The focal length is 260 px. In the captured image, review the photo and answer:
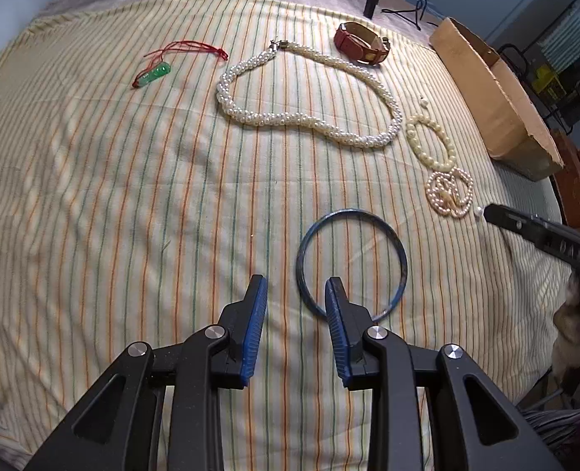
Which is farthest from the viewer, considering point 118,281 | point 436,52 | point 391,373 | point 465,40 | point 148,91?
point 436,52

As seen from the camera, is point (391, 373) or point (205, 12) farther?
point (205, 12)

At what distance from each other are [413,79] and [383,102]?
0.082m

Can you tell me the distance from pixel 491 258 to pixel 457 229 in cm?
5.9

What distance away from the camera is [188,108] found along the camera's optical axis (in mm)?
145

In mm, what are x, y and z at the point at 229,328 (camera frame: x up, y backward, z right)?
(-29, -76, -19)

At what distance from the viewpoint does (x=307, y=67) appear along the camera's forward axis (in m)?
0.185

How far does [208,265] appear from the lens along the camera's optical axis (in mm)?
127

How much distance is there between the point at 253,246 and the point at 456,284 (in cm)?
15.1

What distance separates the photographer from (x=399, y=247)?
15.6 centimetres

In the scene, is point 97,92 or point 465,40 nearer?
point 97,92

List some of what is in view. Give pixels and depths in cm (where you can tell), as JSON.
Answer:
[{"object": "blue bangle", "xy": [351, 262]}, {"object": "striped cloth", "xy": [105, 189], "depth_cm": 11.9}]

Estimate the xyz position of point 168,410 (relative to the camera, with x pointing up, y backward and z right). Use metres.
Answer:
(-0.095, -0.102, -0.064)

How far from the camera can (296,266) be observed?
5.49 inches

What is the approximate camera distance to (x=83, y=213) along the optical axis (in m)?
0.111

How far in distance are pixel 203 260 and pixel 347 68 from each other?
0.202m

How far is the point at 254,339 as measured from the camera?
3.10 inches

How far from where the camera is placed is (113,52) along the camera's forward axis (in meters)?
0.138
